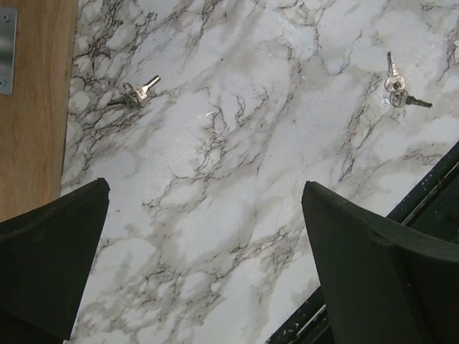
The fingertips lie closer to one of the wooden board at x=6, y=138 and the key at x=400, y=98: the key.
